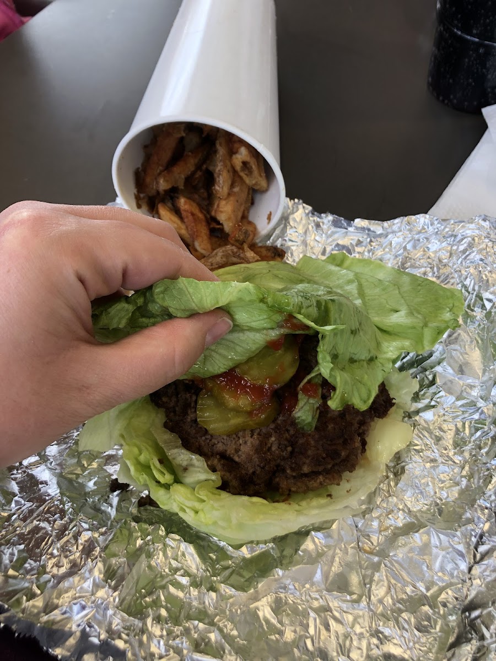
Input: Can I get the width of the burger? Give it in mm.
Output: 114 mm
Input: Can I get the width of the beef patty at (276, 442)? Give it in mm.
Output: 86 mm
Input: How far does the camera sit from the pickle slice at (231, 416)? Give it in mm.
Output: 283 mm
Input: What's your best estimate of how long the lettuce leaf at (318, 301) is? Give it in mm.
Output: 144 mm
